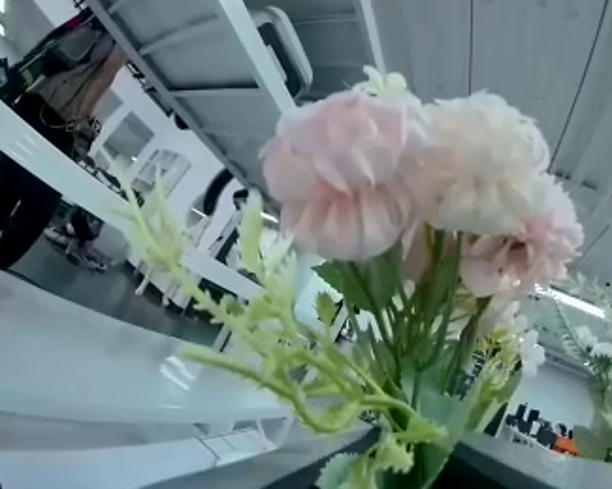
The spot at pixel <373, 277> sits ninety-nine millimetres from the camera.
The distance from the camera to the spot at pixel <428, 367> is ninety-four millimetres.
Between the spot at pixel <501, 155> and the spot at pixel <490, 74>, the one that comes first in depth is the spot at pixel <501, 155>.
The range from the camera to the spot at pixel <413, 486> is seventy-one millimetres.
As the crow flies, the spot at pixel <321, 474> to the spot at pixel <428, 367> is fifty-six millimetres.
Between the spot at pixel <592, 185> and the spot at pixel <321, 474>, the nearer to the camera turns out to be the spot at pixel <321, 474>.
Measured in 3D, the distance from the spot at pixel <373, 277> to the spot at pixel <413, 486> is seventy-seven millimetres.
